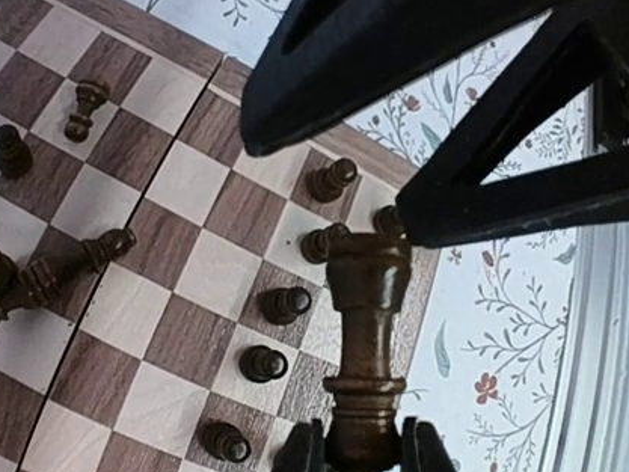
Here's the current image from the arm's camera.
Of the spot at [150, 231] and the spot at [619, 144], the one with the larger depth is the spot at [619, 144].
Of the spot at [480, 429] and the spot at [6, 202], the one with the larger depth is the spot at [480, 429].
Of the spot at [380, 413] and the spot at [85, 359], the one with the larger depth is the spot at [85, 359].
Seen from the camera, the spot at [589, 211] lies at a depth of 8.4 cm.
